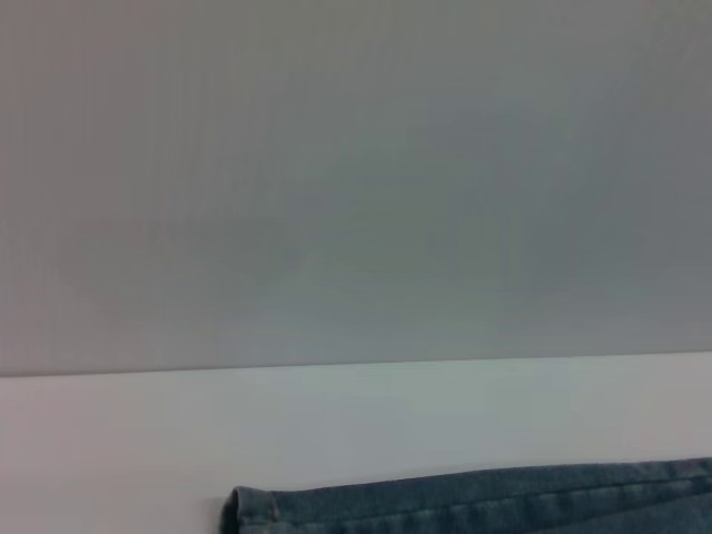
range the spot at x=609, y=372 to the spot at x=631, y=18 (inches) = 10
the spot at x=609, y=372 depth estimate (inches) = 17
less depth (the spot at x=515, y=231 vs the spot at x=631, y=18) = spot at x=631, y=18
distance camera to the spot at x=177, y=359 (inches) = 14
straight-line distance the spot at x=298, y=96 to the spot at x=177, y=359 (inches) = 7
